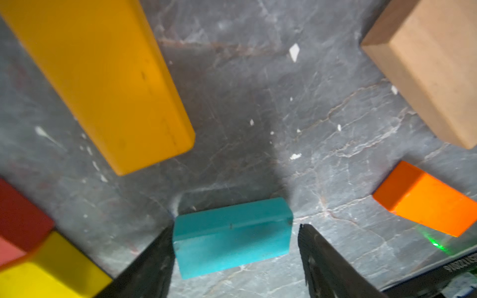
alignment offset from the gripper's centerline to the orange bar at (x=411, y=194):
102 millimetres right, then 19 millimetres up
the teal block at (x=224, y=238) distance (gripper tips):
18 millimetres
